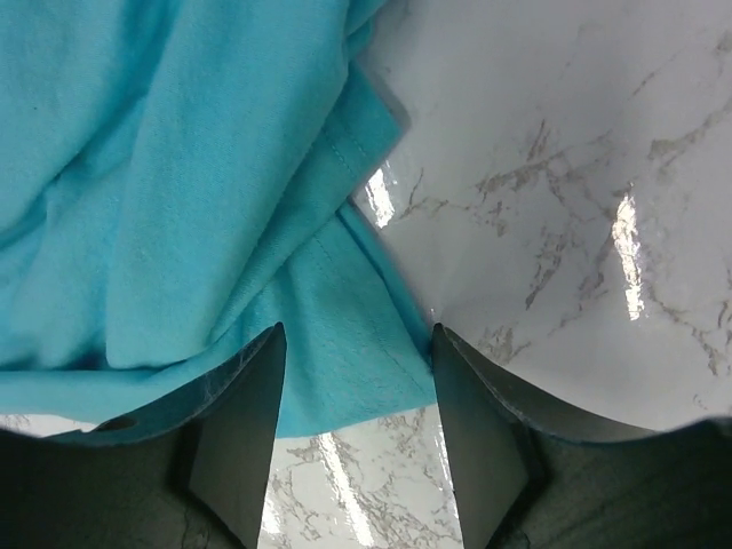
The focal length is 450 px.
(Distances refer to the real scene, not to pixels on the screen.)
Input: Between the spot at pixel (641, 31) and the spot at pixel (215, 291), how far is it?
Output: Around 13.7cm
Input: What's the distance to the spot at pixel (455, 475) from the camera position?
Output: Around 11.7cm
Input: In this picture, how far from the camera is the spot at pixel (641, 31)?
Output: Around 10.2cm
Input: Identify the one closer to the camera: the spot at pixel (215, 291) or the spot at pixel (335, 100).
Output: The spot at pixel (335, 100)
